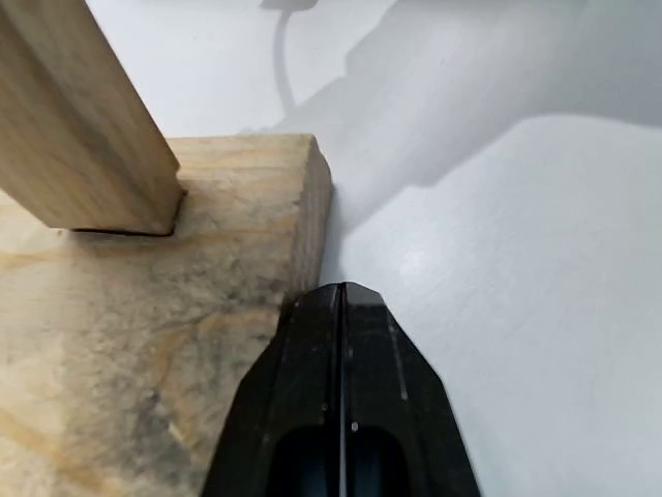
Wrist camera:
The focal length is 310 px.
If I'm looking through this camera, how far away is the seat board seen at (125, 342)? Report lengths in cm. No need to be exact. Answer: About 8 centimeters.
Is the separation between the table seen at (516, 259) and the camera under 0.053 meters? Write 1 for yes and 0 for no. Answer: 0
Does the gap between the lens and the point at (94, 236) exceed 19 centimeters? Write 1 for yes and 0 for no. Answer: 0
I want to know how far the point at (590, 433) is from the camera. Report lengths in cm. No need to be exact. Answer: About 8 centimeters.
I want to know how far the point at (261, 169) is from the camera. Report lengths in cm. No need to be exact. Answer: About 10 centimeters.
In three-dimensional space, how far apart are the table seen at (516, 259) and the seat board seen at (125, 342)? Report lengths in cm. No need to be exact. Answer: About 12 centimeters.
